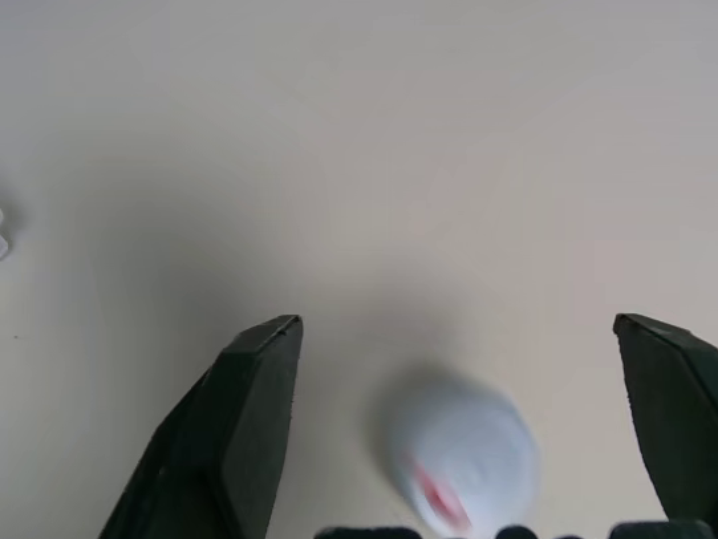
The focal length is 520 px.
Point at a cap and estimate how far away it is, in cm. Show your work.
Pixel: (467, 458)
Opposite edges: (401, 493), (519, 414)
Apparent size = √((519 − 401)² + (493 − 414)²) = 142 px
Physical size ≈ 5.6 cm
Depth = focal length × physical size ÷ apparent size = 520 × 5.6 ÷ 142 = 20.5 cm
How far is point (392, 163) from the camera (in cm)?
25.4
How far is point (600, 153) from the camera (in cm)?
28.0
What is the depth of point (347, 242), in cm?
23.1
